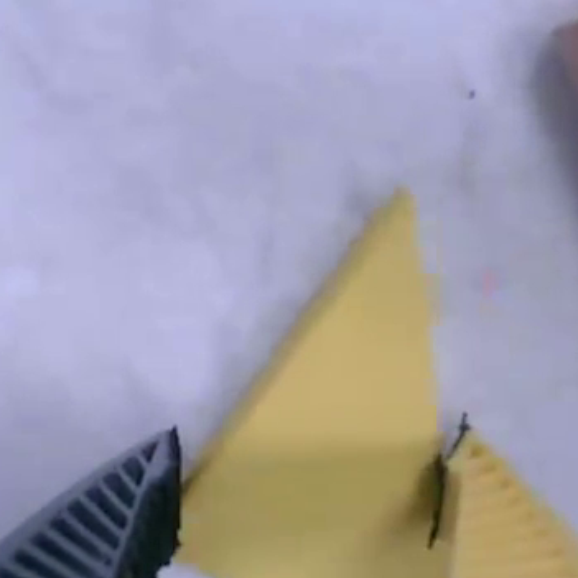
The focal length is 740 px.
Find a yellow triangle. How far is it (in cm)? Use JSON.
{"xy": [308, 499], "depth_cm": 11.9}
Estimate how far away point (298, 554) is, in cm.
12.3
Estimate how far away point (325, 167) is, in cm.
10.9
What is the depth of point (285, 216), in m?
0.112
